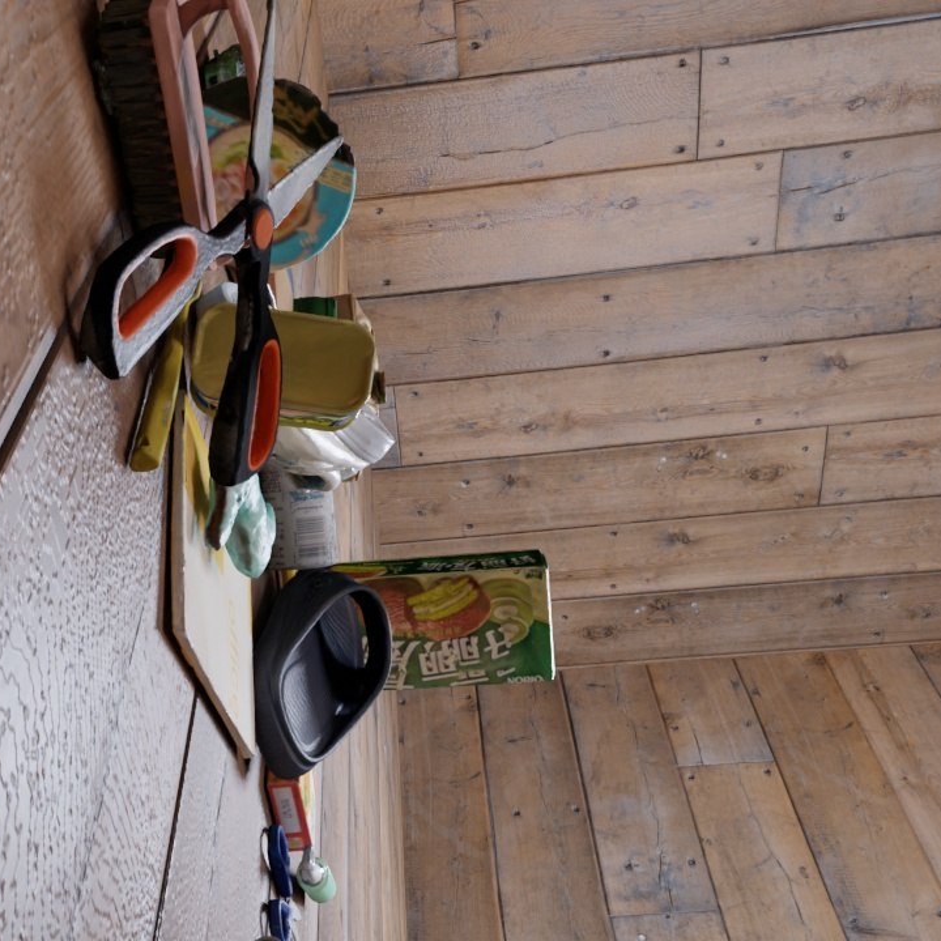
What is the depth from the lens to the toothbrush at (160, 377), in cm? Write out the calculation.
Opposite edges: (187, 302), (141, 471)
True span across the view ≈ 8.9 cm
Span in the image = √((187 - 141)² + (471 - 302)²) = 175 px
Focal length ≈ 1200 px
Distance from the camera = focal length × true span / span in the image = 1200 × 8.9 / 175 = 61.0 cm
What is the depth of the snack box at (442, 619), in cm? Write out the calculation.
Opposite edges: (331, 567), (542, 552)
True span across the view ≈ 20.1 cm
Span in the image = √((542 - 331)² + (567 - 552)²) = 212 px
Distance from the camera = focal length × true span / span in the image = 1200 × 20.1 / 212 = 113.8 cm
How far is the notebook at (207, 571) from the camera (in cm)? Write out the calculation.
Opposite edges: (186, 398), (246, 761)
True span across the view ≈ 21.5 cm
Span in the image = √((246 - 186)² + (761 - 398)²) = 368 px
Distance from the camera = focal length × true span / span in the image = 1200 × 21.5 / 368 = 70.1 cm
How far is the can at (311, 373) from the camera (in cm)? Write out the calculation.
Opposite edges: (189, 351), (376, 378)
True span across the view ≈ 10.5 cm
Span in the image = √((376 - 189)² + (378 - 351)²) = 189 px
Distance from the camera = focal length × true span / span in the image = 1200 × 10.5 / 189 = 66.7 cm
